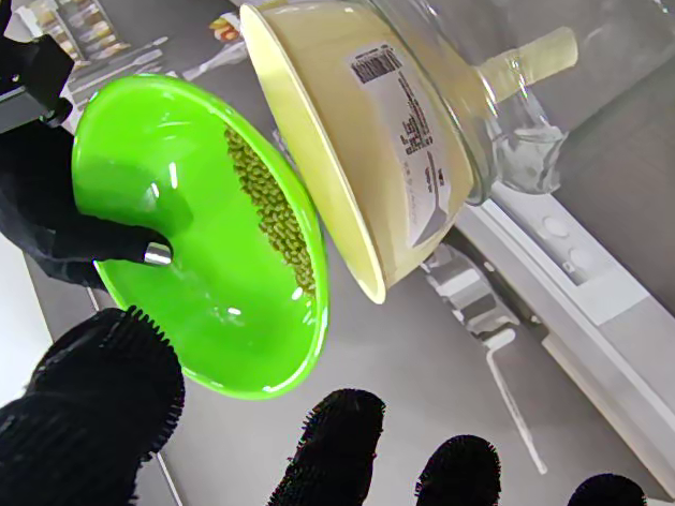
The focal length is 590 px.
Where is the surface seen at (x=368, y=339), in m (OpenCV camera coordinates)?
(0.030, 0.081, 0.542)

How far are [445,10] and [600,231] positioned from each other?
378 millimetres

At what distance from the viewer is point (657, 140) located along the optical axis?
1.183ft

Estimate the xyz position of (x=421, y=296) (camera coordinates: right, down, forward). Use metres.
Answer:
(0.080, 0.042, 0.552)

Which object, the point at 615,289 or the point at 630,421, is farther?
the point at 615,289

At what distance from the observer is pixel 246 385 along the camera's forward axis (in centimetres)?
32.4

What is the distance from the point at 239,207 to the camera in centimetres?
32.6

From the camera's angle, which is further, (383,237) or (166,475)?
(166,475)

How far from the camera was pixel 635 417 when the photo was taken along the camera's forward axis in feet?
1.43

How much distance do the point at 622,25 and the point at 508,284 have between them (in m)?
0.35

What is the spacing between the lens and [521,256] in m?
0.54

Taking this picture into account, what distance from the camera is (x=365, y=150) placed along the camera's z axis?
0.626 feet

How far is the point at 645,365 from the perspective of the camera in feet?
1.49

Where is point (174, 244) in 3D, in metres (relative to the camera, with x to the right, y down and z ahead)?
(-0.097, -0.003, 0.364)

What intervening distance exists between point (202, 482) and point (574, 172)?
43.4cm

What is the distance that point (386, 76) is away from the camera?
19.5 centimetres

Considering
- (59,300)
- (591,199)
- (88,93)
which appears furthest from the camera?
(88,93)

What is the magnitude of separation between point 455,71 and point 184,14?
30.26 inches

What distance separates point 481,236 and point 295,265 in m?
0.30

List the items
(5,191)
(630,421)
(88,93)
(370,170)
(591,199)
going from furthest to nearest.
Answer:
1. (88,93)
2. (591,199)
3. (630,421)
4. (5,191)
5. (370,170)

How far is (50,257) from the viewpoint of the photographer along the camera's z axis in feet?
1.12

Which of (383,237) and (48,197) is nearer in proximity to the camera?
(383,237)
